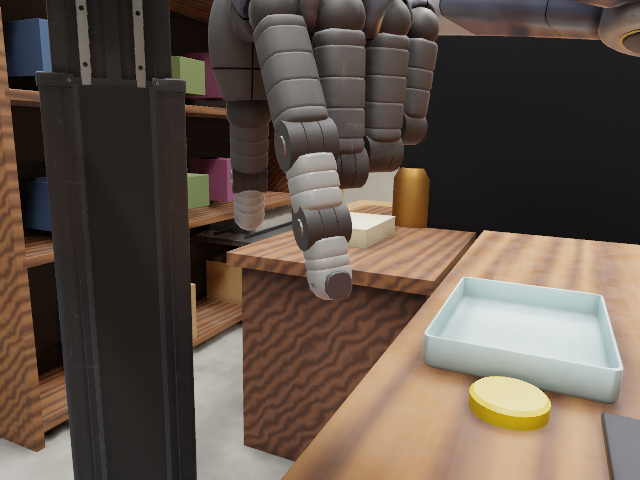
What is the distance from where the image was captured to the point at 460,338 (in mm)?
525

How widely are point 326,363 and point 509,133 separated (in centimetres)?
99.8

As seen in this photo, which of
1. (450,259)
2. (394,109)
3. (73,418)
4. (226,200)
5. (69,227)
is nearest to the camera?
(394,109)

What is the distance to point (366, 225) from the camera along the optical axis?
1.583 metres

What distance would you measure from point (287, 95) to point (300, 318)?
4.301ft

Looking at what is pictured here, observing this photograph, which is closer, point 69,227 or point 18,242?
point 69,227

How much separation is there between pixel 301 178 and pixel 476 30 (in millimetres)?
356

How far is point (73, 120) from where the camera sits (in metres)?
0.582

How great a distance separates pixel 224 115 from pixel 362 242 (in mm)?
1073

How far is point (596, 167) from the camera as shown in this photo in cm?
163.3

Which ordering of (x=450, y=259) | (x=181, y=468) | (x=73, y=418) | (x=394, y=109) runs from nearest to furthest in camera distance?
1. (x=394, y=109)
2. (x=73, y=418)
3. (x=181, y=468)
4. (x=450, y=259)

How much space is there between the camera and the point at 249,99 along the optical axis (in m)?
0.222

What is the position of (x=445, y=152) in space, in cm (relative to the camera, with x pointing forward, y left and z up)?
(182.5, -45.5, 31.7)

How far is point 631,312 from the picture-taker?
625mm

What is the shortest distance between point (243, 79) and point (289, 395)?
54.73 inches

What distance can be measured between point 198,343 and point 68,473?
2.718 ft

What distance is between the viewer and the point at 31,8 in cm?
170.0

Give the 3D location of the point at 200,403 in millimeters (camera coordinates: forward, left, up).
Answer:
(1852, 439, -601)

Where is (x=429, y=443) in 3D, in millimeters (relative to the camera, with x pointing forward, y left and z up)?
(350, -76, -141)

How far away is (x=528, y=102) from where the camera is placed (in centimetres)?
168.2

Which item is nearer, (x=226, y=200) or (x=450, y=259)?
(x=450, y=259)

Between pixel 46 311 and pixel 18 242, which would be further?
pixel 46 311

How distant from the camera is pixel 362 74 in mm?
166
